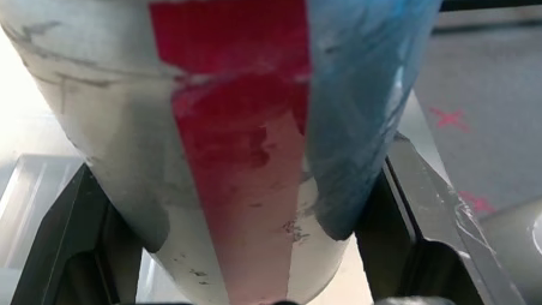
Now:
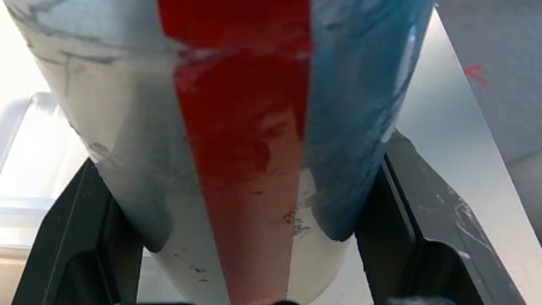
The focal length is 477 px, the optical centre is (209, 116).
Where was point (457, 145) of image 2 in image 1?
hidden
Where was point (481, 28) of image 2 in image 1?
[460, 76]
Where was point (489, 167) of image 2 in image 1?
hidden
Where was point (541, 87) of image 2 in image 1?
[519, 134]
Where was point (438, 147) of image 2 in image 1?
hidden
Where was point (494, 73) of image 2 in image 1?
[474, 121]
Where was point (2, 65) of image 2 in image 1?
out of view
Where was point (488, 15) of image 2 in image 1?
[467, 63]
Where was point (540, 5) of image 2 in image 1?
[516, 55]
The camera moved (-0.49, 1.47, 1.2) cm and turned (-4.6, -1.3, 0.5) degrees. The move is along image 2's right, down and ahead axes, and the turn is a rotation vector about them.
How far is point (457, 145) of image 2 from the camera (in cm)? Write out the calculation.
Match in image 1: hidden, so can't triangulate
Depth ≈ 23.5 cm
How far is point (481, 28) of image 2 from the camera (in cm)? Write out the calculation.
Match in image 1: (460, 76)
Lens distortion: small
With the camera's turn undone = (460, 76) rotated by (4.6, 1.3, -0.5) degrees = (476, 34)
Shift in y = 34 - 28 = 6 px, too small to triangulate
Depth ≈ 110.4 cm
